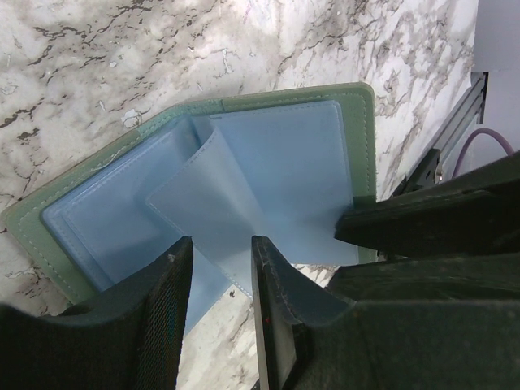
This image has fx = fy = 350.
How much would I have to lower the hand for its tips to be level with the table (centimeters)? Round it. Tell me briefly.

I'd estimate 3 centimeters.

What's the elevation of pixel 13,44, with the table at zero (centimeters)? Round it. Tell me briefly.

It's 0 centimeters up.

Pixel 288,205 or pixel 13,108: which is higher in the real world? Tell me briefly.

Pixel 288,205 is higher.

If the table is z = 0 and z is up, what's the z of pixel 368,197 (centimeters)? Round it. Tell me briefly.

It's 7 centimeters up.

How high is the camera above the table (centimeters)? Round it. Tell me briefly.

It's 13 centimeters up.

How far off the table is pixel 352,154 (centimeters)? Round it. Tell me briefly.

Its height is 7 centimeters.

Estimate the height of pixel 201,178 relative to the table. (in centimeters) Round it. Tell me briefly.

It's 3 centimeters up.

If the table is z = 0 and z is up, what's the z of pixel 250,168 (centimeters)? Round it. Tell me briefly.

It's 3 centimeters up.

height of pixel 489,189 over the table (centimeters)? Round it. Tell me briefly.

Its height is 11 centimeters.

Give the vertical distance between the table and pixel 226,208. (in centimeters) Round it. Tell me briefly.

It's 3 centimeters up.

